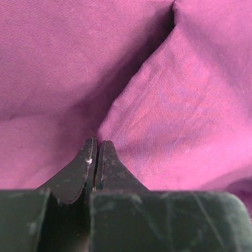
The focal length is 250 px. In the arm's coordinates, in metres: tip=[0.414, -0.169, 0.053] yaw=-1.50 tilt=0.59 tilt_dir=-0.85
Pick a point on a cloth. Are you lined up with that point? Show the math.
Cloth: at (190, 88)
Where the gripper would land: (78, 117)
Gap right in the image ≈ 0.071 m
Gap up in the image ≈ 0.020 m
Image right, in the arm's axes = (cos(yaw), sin(yaw)) = (cos(-1.50), sin(-1.50)) = (0.071, -0.997)
Image up, in the arm's axes = (-sin(yaw), cos(yaw)) = (0.997, 0.071)
Move = gap right * image right + gap up * image up = 0.071 * (0.071, -0.997) + 0.020 * (0.997, 0.071) = (0.025, -0.069) m
Goal = tip + move = (0.414, -0.169) + (0.025, -0.069) = (0.439, -0.238) m
Length of the move = sqrt(0.025^2 + (-0.069)^2) = 0.073 m
Lined up (within 0.02 m)? 0.073 >= 0.02, so no
